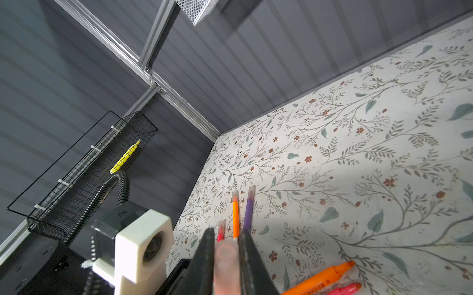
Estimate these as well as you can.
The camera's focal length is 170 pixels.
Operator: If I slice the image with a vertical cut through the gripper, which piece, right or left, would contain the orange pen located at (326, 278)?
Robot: right
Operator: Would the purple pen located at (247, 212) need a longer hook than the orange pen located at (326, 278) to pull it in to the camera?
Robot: yes
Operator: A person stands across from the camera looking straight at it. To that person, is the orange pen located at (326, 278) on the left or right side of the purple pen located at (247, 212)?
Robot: left
